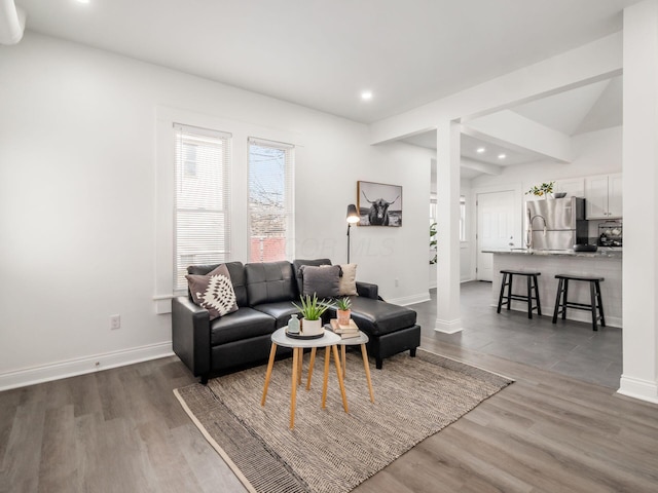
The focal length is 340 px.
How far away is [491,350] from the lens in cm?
352

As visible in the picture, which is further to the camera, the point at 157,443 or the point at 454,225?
the point at 454,225

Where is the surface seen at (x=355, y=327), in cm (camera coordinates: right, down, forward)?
(20, 60, 252)

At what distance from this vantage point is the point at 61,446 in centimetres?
196

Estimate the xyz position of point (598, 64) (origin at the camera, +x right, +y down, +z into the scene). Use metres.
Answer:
(2.35, -1.59, 2.94)

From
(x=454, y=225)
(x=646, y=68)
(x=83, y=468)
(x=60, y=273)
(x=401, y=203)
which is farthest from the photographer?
(x=401, y=203)

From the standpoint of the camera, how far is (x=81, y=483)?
1.67m

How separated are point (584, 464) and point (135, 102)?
14.3ft

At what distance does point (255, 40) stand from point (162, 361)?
3.09m

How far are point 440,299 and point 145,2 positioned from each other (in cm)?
408

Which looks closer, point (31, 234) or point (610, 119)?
point (31, 234)

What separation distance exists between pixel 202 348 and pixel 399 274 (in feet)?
12.4

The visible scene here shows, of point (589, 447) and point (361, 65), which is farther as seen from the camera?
point (361, 65)

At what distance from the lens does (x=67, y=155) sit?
2.90 metres

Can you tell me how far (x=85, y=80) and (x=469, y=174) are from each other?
7.73 metres

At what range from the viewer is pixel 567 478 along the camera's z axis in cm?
169

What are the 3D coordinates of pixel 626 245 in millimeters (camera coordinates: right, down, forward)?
(2269, -4, 2572)

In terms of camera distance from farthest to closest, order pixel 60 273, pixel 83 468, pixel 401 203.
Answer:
pixel 401 203, pixel 60 273, pixel 83 468

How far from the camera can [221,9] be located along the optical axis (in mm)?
2539

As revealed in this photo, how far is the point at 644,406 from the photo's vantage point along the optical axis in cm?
238

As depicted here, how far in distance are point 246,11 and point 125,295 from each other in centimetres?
268

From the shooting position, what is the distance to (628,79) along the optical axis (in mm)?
2543

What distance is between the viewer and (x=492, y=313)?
514 centimetres
